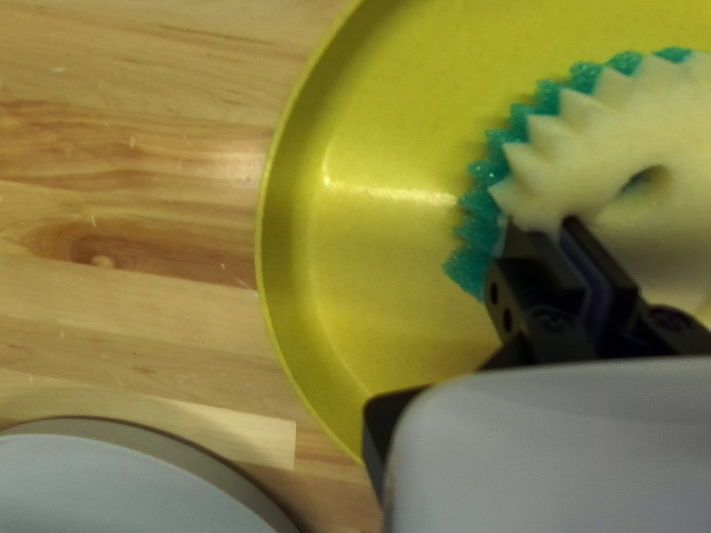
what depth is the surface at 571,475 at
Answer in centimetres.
6.5 cm
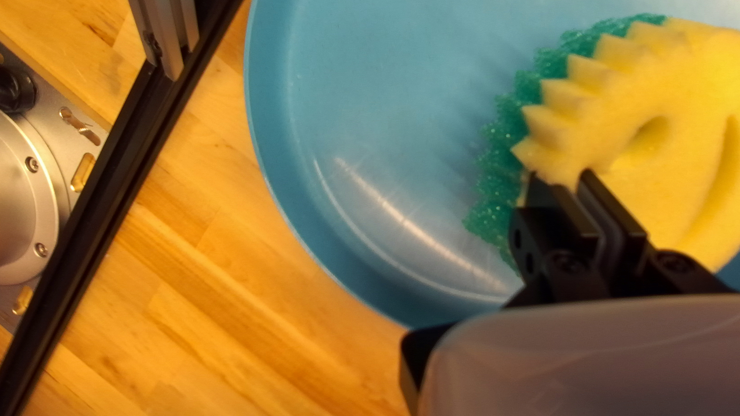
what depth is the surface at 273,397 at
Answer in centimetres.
30.4 cm
